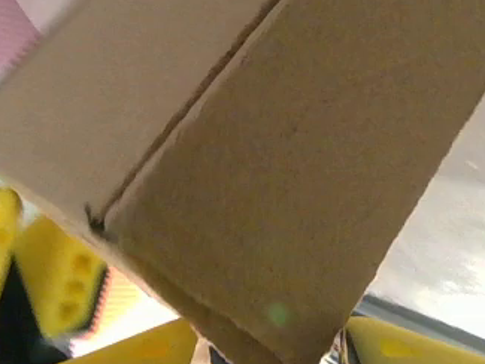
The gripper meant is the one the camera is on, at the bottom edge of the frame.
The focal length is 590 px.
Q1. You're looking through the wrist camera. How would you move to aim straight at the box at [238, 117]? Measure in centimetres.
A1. Translate 0.5 centimetres left and 3.9 centimetres up.

